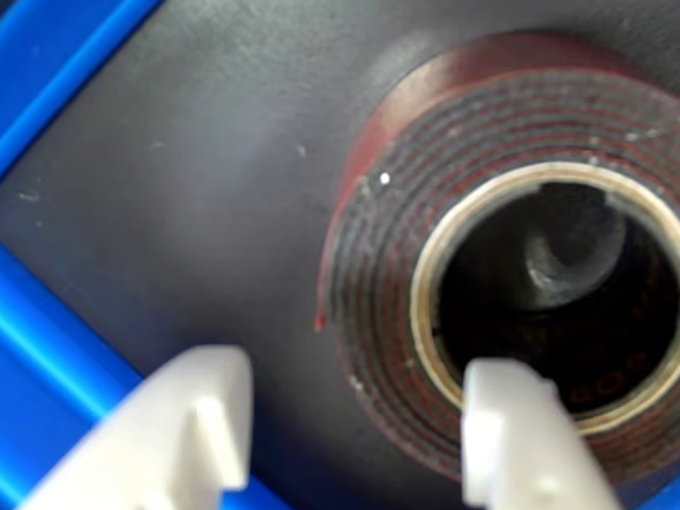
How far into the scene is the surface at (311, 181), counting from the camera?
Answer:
5.7 inches
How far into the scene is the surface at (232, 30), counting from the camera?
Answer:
5.4 inches
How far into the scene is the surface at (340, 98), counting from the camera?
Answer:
5.5 inches
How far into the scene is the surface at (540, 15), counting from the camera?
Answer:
5.1 inches
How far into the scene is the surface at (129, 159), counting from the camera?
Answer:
5.8 inches
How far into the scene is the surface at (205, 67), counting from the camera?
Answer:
5.5 inches
